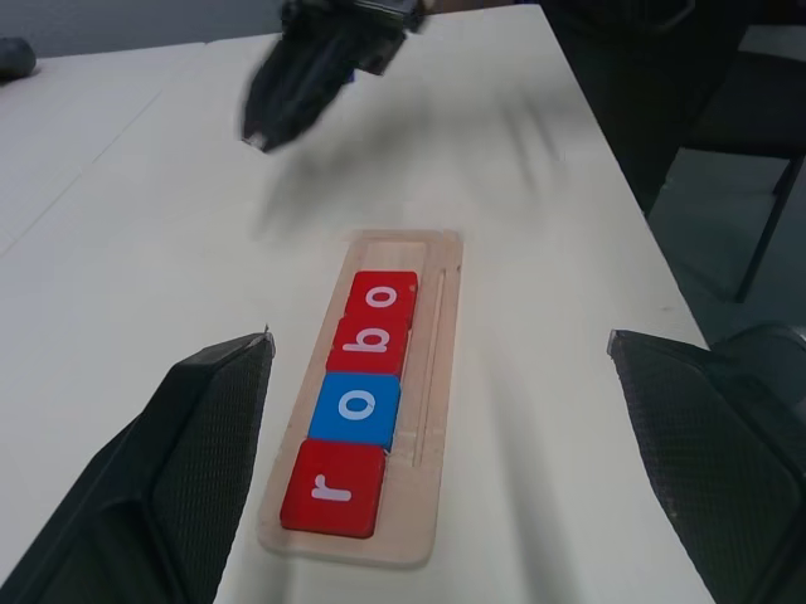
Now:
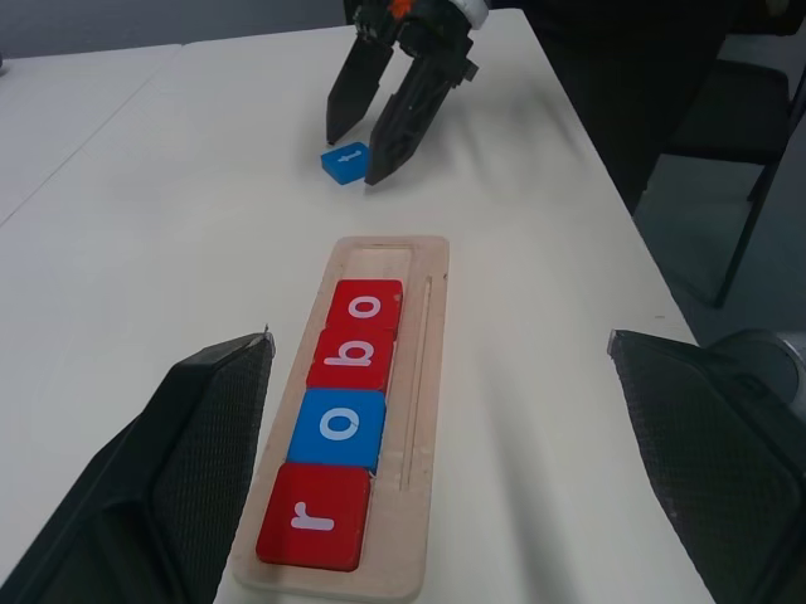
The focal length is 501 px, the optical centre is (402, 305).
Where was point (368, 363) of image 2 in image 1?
[384, 349]
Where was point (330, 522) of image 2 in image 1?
[347, 494]
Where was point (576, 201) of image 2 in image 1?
[587, 197]
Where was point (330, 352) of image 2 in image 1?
[348, 339]
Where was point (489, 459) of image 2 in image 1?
[497, 440]
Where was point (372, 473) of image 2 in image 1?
[386, 451]
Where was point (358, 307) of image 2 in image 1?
[375, 297]
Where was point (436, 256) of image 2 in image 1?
[449, 249]
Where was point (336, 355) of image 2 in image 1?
[354, 341]
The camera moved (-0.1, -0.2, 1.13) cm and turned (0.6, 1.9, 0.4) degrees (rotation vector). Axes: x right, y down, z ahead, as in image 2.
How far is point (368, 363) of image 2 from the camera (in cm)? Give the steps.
Match in image 1: (384, 349)
Lens distortion: small
Corrected for the turn = (384, 349) rotated by (-0.6, -1.9, -0.4) degrees = (368, 355)
Parallax in y = 355 - 363 = -8 px, too small to triangulate
Depth by eye: about 19.3 cm
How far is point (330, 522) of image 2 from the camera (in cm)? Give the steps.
Match in image 1: (347, 494)
Lens distortion: small
Corrected for the turn = (347, 494) rotated by (-0.6, -1.9, -0.4) degrees = (331, 501)
Parallax in y = 501 - 522 = -21 px
Pixels from centre = 501 - 305 = 196 px
Depth = (focal length * move down - pixels from centre * move ahead) / parallax = (501 * (-0.2) - 196 * 1.13) / (-21) = (-100.2 - 221.48) / (-21) = -321.68 / (-21) = 15.3 cm
